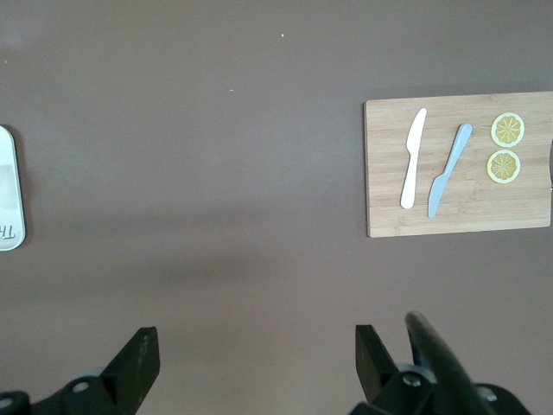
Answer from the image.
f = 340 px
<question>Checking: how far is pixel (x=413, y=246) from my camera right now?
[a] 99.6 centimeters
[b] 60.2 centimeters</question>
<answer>b</answer>
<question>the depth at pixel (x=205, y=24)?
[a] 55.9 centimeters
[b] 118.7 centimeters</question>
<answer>a</answer>
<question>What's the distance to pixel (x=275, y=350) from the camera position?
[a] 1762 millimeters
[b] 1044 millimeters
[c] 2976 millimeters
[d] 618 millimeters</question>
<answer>d</answer>
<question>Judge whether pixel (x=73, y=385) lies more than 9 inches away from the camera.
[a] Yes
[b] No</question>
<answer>b</answer>
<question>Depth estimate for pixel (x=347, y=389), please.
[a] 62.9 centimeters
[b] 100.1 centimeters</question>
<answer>a</answer>
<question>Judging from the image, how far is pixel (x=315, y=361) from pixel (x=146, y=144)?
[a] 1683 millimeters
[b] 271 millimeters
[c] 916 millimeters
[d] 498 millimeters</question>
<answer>d</answer>
